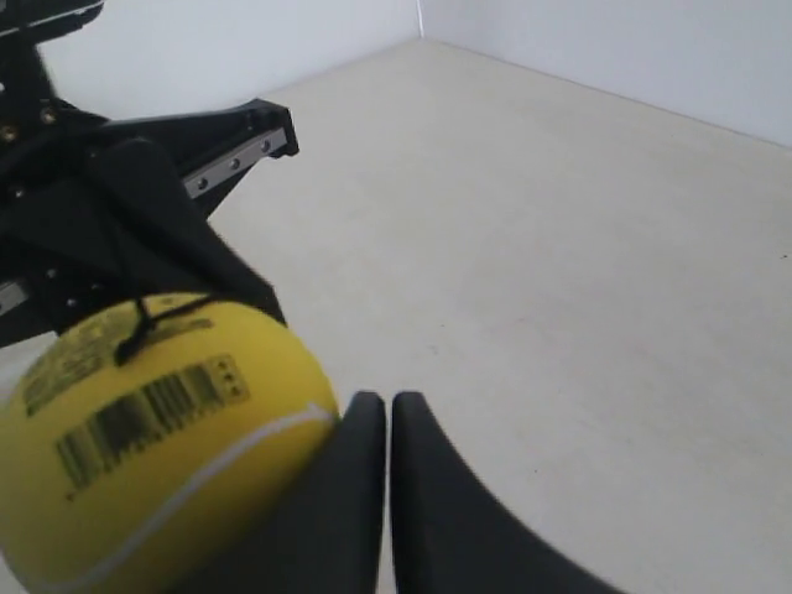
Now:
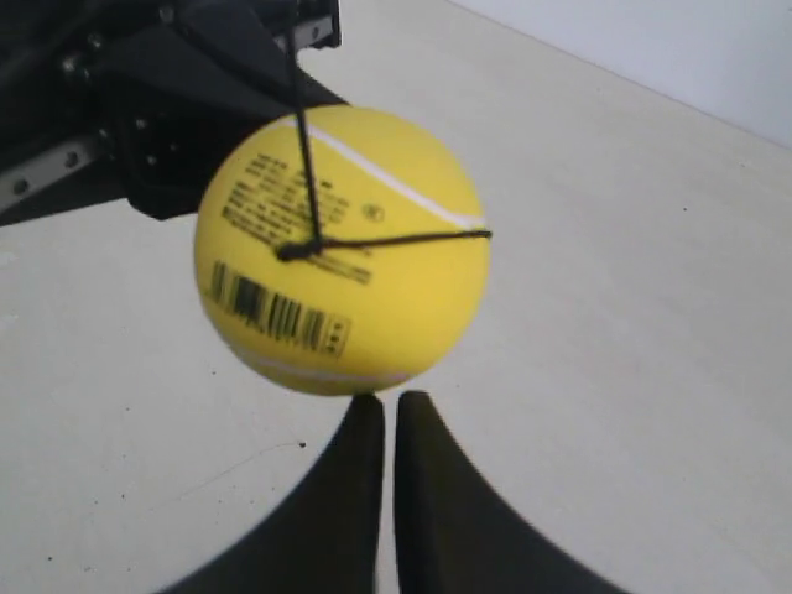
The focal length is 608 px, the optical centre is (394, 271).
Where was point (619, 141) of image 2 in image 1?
[690, 181]
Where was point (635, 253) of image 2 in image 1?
[720, 300]
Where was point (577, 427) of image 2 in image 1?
[668, 508]
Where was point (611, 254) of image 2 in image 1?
[692, 303]
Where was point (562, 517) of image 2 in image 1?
out of view
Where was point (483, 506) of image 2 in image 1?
on the gripper
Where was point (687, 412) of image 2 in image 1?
out of view
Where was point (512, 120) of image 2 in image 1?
[570, 168]
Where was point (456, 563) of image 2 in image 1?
on the gripper
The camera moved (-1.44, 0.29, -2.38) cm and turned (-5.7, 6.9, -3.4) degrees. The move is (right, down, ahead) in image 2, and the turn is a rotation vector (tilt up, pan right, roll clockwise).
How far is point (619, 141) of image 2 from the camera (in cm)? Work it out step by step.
Same point in image 1: (690, 181)
Lens distortion: small
With the camera's turn undone = (690, 181) rotated by (5.7, -6.9, 3.4) degrees = (615, 139)
Parallax in x = 615 − 619 = -4 px, too small to triangulate
Estimated depth ≈ 59.5 cm
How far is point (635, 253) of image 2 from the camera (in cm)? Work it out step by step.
Same point in image 1: (720, 300)
Lens distortion: small
With the camera's turn undone = (720, 300) rotated by (5.7, -6.9, 3.4) degrees = (630, 256)
Parallax in x = 630 − 635 = -5 px, too small to triangulate
Estimated depth ≈ 47.4 cm
